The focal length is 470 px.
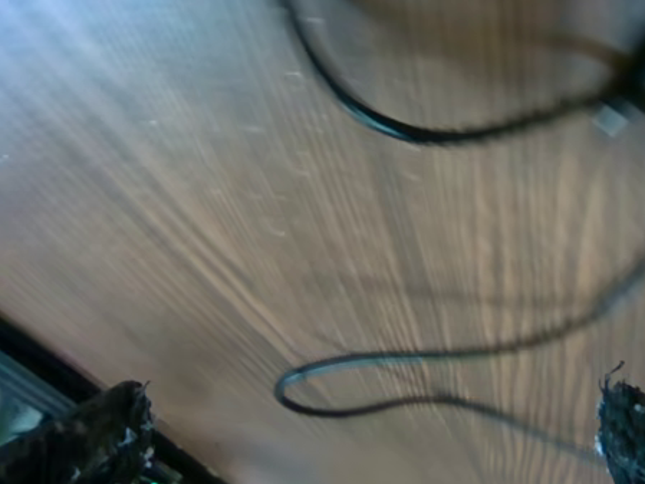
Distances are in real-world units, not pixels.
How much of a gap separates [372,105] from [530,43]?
53mm

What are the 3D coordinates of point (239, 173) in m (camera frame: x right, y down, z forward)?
(-0.033, -0.028, 0.195)

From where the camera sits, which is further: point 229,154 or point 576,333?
point 576,333

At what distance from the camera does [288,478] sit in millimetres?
469

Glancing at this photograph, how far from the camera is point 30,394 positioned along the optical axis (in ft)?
1.282

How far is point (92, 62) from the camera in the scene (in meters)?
0.175

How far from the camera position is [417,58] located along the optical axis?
142mm

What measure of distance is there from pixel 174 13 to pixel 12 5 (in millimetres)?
58

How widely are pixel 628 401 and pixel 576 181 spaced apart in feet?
0.326

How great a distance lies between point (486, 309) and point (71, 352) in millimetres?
300

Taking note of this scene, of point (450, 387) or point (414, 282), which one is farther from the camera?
point (450, 387)

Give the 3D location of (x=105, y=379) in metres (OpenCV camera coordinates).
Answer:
(-0.168, 0.108, 0.385)

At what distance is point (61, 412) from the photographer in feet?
1.320

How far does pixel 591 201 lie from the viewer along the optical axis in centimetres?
16.1

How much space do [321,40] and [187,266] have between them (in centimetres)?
14.5

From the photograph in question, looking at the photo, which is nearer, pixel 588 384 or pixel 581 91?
pixel 581 91

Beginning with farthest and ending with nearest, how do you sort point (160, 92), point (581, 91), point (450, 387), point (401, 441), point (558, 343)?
point (401, 441) → point (450, 387) → point (558, 343) → point (160, 92) → point (581, 91)

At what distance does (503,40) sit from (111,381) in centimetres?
37.4

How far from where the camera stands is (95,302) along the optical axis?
0.300 m

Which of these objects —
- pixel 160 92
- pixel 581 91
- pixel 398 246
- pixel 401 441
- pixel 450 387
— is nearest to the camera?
pixel 581 91

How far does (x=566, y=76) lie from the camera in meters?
0.133

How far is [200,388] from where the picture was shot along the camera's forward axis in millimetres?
358

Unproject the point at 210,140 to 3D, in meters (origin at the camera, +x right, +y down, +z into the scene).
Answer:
(-0.043, -0.039, 0.187)
